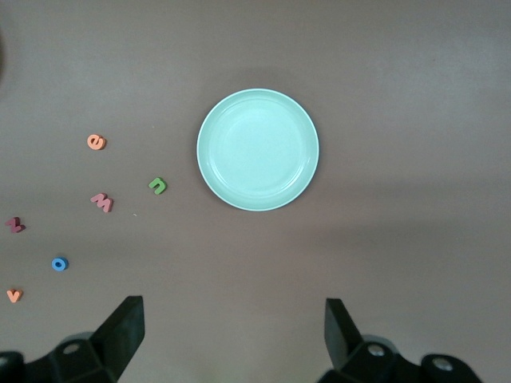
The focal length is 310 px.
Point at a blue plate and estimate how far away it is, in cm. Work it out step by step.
Location: (258, 147)
Edges: (257, 88), (257, 210)
Size in the image = 210 − 88 = 122 px
Real size ≈ 19.8 cm
Depth = focal length × real size / size in the image = 310 × 19.8 / 122 = 50.3 cm
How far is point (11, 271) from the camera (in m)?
0.579
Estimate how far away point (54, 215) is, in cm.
55.4
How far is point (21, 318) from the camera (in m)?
0.601
